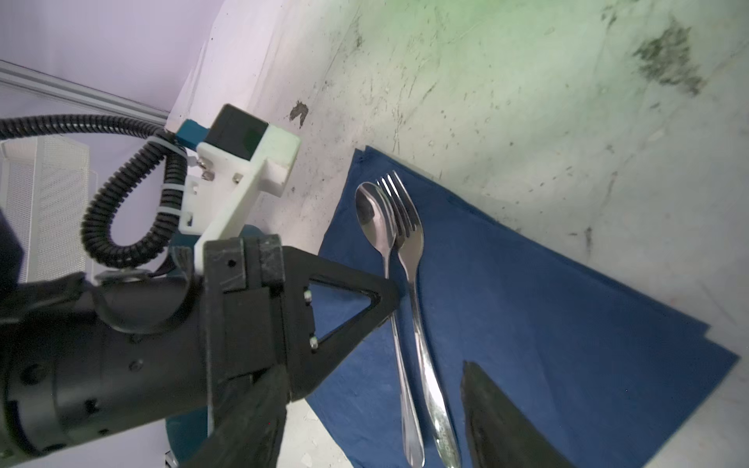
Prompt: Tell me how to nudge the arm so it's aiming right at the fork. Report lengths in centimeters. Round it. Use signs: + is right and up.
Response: (3, 0)

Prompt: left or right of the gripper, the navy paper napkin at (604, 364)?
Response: right

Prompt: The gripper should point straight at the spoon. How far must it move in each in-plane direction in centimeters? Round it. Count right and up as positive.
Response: (1, 1)

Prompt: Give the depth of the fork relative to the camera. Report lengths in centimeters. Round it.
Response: 17

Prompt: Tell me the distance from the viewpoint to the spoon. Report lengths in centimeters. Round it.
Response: 18

